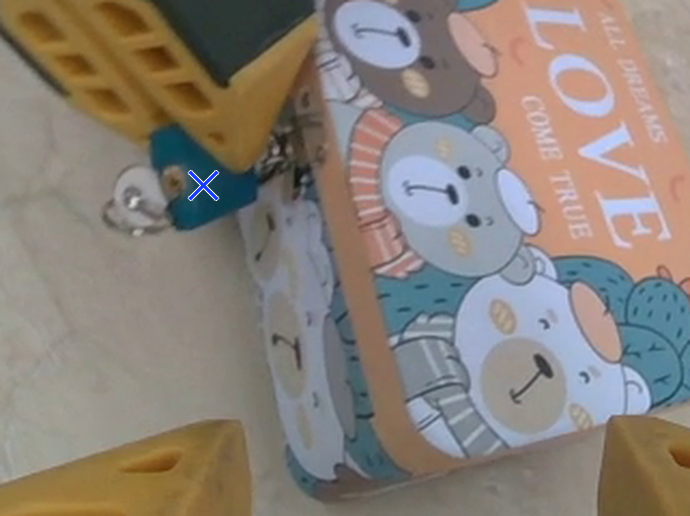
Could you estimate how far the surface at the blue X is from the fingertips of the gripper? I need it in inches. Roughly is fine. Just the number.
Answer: 5
